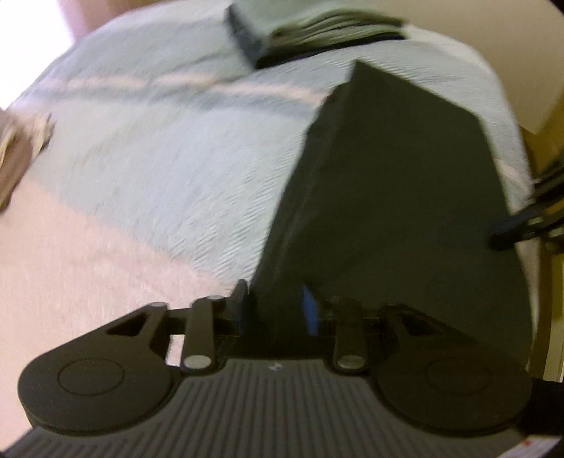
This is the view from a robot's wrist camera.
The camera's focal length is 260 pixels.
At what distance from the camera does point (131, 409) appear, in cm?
It's about 4.0 cm away.
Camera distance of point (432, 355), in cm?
About 5.7 cm from the camera.
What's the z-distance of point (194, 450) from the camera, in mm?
Point (194, 450) sits about 35 mm away.
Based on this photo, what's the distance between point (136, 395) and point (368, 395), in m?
Best guess: 0.053 m.
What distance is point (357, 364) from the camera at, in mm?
Somewhere near 60 mm.
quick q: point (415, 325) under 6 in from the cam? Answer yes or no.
Yes
